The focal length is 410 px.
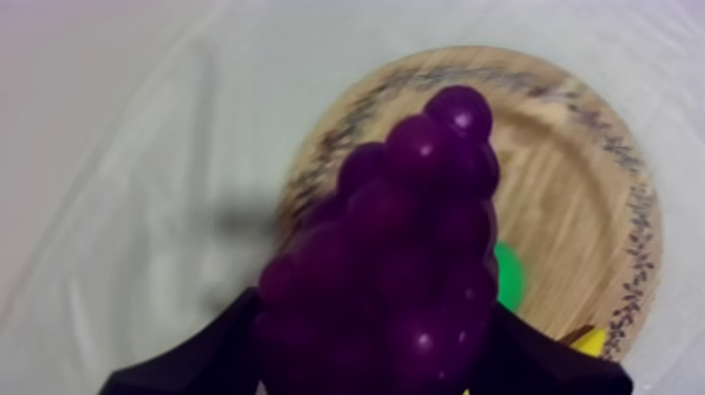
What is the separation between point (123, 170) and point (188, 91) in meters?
0.11

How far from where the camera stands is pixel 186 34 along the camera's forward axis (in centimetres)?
34.8

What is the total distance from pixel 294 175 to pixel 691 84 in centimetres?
38.4

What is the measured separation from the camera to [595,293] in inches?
11.33

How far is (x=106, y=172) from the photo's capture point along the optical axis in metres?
0.37

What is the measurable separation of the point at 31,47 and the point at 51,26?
0.04 metres

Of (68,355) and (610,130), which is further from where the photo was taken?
(68,355)

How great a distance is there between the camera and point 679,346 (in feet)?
0.88

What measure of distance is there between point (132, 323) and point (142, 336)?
1.8cm

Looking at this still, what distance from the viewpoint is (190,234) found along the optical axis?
1.191 ft

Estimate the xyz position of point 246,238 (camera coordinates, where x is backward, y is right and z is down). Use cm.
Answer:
(-35.1, -9.4, 3.3)

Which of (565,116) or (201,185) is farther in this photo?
(201,185)

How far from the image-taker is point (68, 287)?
385 mm

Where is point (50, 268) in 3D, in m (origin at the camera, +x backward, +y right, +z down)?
(-0.385, -0.363, 0.081)

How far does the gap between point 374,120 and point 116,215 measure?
0.28m

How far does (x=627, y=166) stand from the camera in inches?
11.09

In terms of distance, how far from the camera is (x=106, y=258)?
380 mm

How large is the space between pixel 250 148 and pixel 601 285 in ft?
1.07

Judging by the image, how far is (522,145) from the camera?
0.30m

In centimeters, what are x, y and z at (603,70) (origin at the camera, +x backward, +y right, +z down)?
(-29.0, 21.9, -11.3)
